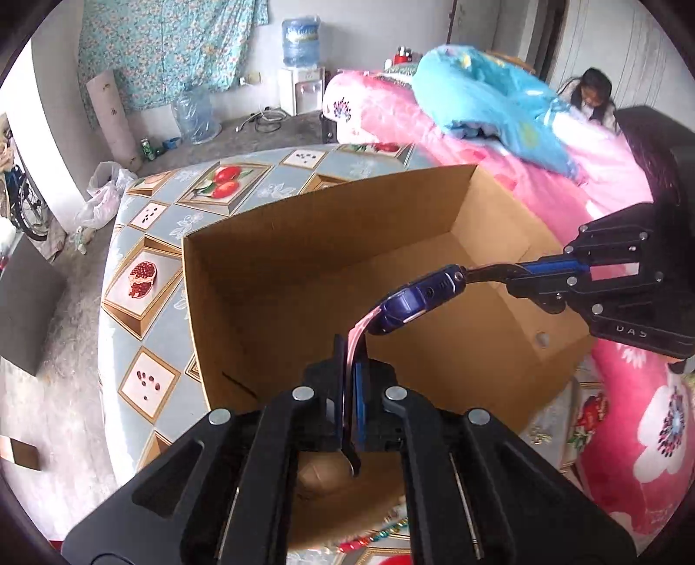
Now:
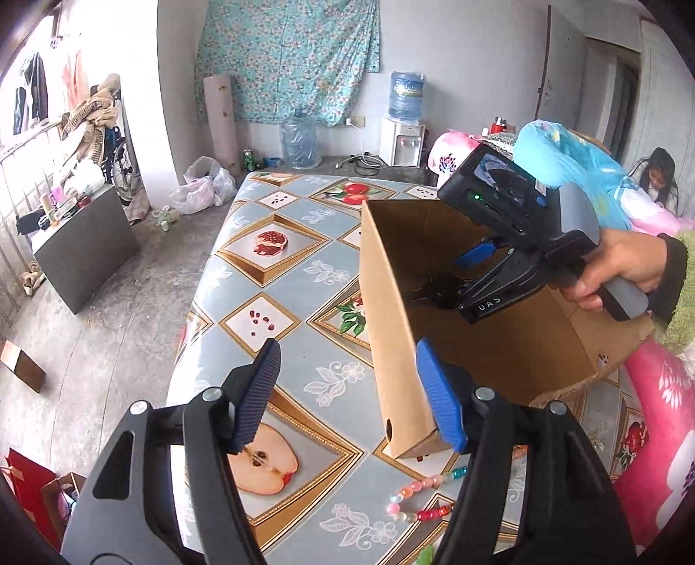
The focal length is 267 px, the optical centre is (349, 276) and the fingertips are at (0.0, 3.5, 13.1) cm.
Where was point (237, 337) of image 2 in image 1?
[134, 405]
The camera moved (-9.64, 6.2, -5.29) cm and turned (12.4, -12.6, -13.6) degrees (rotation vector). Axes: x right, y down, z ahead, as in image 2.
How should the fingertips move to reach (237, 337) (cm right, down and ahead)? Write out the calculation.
In image 1: (134, 405)
Lens distortion: too large to triangulate
Estimated depth ≈ 26.6 cm
Right of the camera ≈ -12.2 cm
Down from the camera ≈ 6.7 cm
Offset = (right, down, depth) - fingertips = (-12.2, 6.7, 26.6) - (0.0, 3.5, 13.1) = (-12.2, 3.2, 13.5) cm
Between the fingers? no
